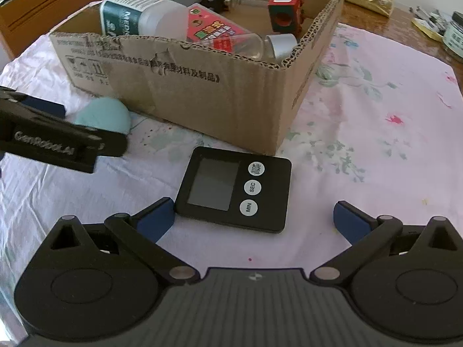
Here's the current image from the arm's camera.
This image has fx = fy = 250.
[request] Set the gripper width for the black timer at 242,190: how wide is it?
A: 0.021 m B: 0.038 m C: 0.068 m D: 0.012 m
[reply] C: 0.068 m
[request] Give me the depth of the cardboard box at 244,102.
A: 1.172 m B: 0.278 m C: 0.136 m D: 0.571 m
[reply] C: 0.136 m
